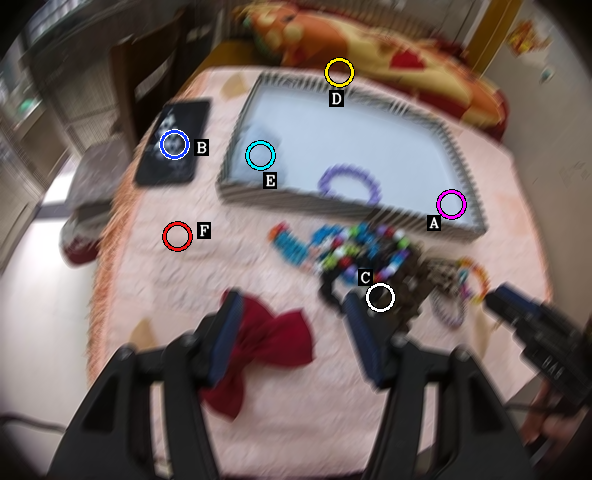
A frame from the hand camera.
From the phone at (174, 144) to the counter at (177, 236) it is 4.9 inches.
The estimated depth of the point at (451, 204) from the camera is 10.7 inches.
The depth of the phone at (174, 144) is 9.2 inches.
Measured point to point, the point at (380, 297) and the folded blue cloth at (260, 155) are 6.7 inches apart.
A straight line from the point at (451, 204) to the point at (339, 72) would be 11.9 inches long.
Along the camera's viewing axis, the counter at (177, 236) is 7.8 inches out.
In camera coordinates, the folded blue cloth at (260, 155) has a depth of 7.8 inches.
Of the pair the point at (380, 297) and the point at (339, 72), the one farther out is the point at (339, 72).
